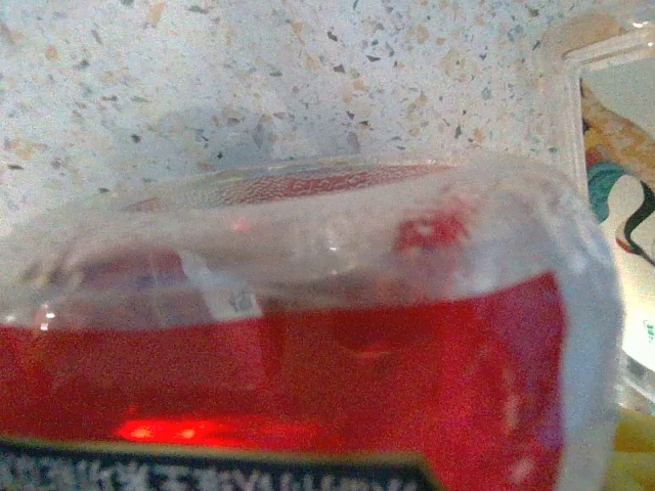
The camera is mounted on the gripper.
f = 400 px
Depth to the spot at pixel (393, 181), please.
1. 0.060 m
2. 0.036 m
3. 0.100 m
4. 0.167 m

3

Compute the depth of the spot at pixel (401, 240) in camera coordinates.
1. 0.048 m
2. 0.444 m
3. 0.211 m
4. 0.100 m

4

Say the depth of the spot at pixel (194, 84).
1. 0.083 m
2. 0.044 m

1

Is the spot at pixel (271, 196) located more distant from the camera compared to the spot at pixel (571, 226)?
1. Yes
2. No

2

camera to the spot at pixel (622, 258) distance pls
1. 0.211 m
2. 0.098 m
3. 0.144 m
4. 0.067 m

2

